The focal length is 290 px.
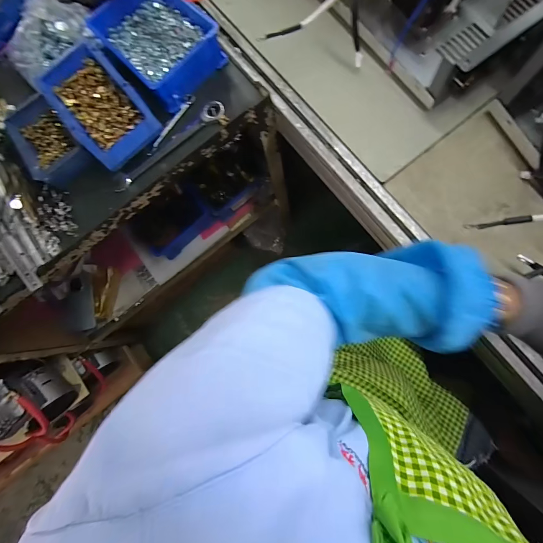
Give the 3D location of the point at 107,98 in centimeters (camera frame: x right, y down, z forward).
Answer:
(-27.2, -28.7, 48.6)

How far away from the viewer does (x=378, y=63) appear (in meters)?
0.485

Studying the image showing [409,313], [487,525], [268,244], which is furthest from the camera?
[268,244]

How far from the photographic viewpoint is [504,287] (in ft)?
0.891

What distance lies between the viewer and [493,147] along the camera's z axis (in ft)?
1.450

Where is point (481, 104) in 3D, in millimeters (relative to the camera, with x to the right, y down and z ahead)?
(333, -265, 456)

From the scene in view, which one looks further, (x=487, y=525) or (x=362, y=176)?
(x=362, y=176)

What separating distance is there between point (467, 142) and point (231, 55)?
1.411 ft

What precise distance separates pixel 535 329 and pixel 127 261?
0.959m

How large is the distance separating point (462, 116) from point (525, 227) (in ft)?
0.651

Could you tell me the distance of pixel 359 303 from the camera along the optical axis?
0.948 ft

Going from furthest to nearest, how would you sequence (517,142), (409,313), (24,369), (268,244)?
(268,244) > (24,369) > (517,142) > (409,313)

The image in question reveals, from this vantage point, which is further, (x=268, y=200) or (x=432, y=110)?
(x=268, y=200)

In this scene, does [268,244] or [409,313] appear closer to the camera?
[409,313]

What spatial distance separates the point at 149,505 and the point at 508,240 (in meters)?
0.522

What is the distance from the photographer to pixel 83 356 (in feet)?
3.070

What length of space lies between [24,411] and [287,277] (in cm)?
81.3

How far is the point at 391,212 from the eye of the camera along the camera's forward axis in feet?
1.486

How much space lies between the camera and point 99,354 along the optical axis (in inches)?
39.79

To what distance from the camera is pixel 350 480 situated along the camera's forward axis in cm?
15.6

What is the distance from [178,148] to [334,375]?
0.458 meters

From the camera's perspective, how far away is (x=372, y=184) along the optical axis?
0.460 metres

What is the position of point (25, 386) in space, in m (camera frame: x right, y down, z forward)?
(-0.627, 0.294, 0.756)
